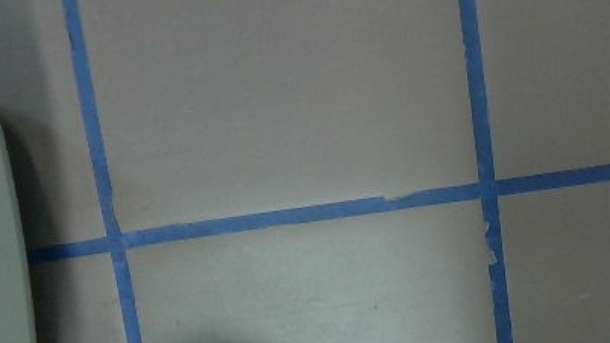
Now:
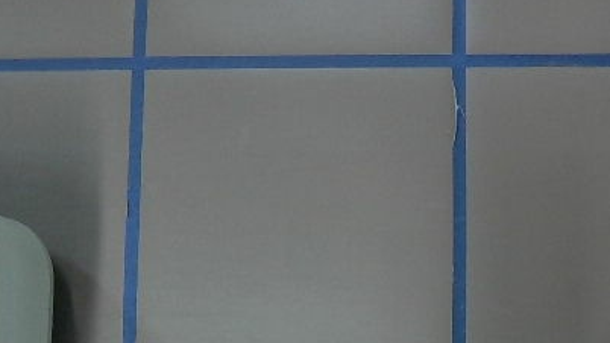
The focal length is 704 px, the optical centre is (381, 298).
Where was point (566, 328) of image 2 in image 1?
[609, 99]
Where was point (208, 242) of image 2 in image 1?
[170, 62]
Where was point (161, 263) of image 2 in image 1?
[122, 97]
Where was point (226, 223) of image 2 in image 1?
[187, 36]
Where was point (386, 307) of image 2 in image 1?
[390, 108]
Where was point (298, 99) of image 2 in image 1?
out of view
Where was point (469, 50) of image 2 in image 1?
out of view
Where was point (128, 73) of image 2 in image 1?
out of view
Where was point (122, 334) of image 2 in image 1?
[96, 188]
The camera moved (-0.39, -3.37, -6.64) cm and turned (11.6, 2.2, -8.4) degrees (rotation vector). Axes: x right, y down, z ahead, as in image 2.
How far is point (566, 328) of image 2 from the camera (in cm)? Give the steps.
In image 1: (609, 99)
Lens distortion: small
Without the rotation = (609, 99) rotated by (-11.6, -2.2, 8.4) degrees = (588, 279)
Parallax in y = 279 − 328 = -49 px
Pixels from centre = 279 − 298 = -19 px
Depth = (focal length × move down − pixels from centre × move ahead) ÷ parallax = (704 × (-3.37) − (-19) × (-6.64)) ÷ (-49) = (-2372.48 − 126.16) ÷ (-49) = -2498.64 ÷ (-49) = 51.0 cm
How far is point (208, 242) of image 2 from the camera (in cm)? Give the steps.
In image 1: (170, 62)
Lens distortion: small
Without the rotation = (170, 62) rotated by (-11.6, -2.2, 8.4) degrees = (177, 182)
Parallax in y = 182 − 242 = -60 px
Pixels from centre = 182 − 298 = -116 px
Depth = (focal length × move down − pixels from centre × move ahead) ÷ parallax = (704 × (-3.37) − (-116) × (-6.64)) ÷ (-60) = (-2372.48 − 770.24) ÷ (-60) = -3142.72 ÷ (-60) = 52.4 cm
